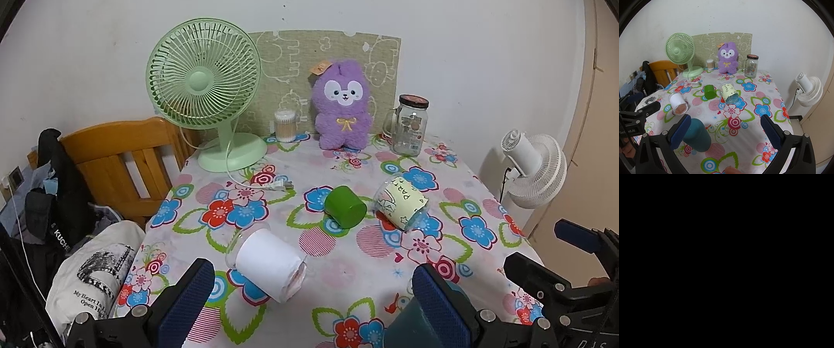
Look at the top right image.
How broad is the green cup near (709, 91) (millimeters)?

48 mm

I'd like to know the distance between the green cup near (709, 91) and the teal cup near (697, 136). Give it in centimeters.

22.4 cm

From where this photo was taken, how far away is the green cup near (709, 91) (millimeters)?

346 mm

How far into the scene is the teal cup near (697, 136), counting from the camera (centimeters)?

14.1 cm

